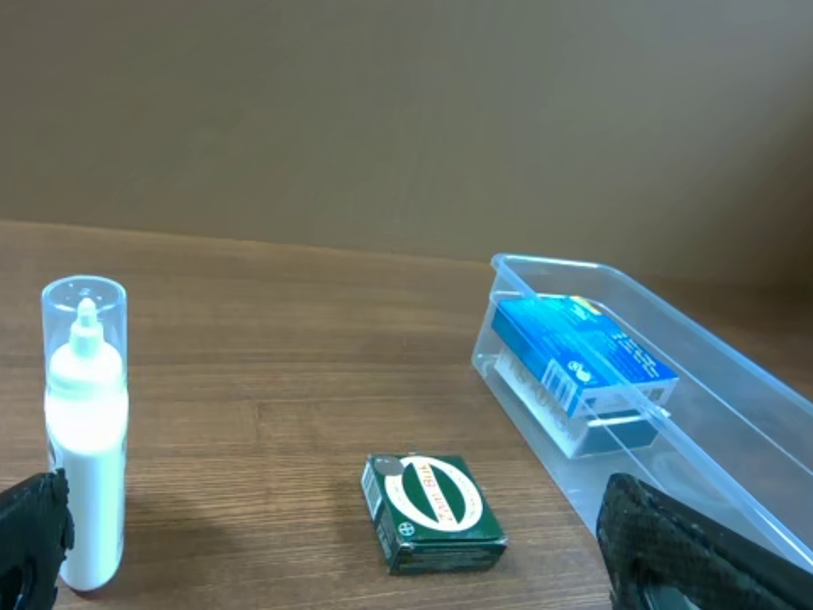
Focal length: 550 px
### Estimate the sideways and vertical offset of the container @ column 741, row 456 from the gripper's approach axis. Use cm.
right 27.5 and down 18.4

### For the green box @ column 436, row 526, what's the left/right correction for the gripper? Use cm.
right 5.1

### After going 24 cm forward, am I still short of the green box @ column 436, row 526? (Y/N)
N

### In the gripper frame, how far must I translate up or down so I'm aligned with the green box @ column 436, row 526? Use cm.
down 15.7

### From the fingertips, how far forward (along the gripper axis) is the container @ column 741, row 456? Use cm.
21.9

